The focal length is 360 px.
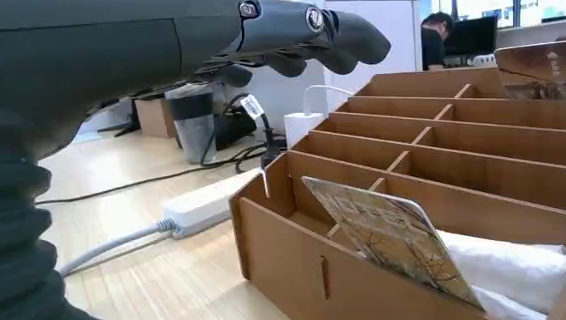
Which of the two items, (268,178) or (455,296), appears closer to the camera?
(455,296)

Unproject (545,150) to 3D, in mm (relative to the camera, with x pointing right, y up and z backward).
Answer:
(125, 4, -163)

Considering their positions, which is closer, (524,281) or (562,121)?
(524,281)

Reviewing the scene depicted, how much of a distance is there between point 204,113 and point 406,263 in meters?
0.580

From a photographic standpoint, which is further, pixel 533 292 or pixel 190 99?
pixel 190 99

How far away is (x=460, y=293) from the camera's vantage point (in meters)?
0.116

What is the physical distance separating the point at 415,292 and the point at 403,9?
49.5cm

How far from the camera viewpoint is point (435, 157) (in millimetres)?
188

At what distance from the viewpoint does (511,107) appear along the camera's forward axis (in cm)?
19.0

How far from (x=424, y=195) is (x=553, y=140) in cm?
6.3

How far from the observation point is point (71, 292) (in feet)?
0.962

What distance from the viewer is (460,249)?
0.482 feet

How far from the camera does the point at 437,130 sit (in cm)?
20.8

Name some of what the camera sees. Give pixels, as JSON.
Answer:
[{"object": "box", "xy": [337, 287]}, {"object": "patterned card", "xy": [391, 237]}]

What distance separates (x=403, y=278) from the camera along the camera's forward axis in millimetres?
136

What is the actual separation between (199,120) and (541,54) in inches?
22.26

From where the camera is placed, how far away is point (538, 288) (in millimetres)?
120

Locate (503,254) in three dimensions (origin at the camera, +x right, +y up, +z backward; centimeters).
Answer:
(8.5, -3.6, -13.3)
